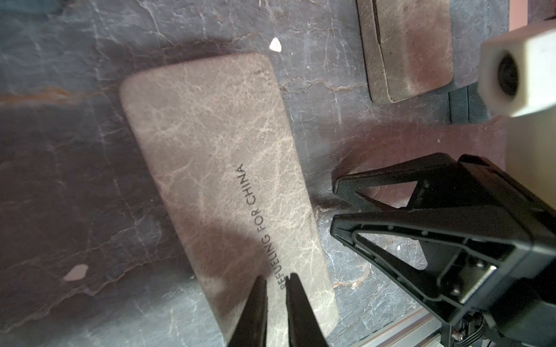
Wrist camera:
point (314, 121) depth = 152 mm
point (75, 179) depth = 93 mm
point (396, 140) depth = 199 mm
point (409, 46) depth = 145 mm
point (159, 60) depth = 104 mm
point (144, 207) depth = 107 mm
